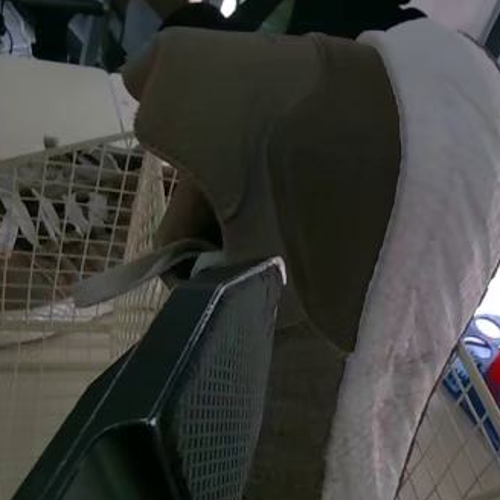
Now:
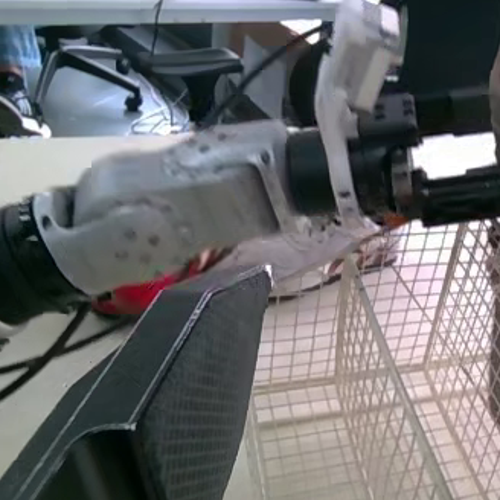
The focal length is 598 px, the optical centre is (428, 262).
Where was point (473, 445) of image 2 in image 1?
hidden
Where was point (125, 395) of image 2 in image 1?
on the gripper
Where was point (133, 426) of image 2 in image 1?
on the gripper
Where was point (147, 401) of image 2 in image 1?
on the gripper
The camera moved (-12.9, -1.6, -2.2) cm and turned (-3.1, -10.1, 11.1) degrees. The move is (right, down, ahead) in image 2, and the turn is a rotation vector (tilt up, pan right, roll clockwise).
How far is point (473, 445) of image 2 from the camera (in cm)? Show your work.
In image 1: hidden, so can't triangulate
Depth by eye ≈ 41.7 cm
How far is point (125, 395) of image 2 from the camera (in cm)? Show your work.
In image 1: it moves with the camera, so can't triangulate
Depth by eye ≈ 6.2 cm
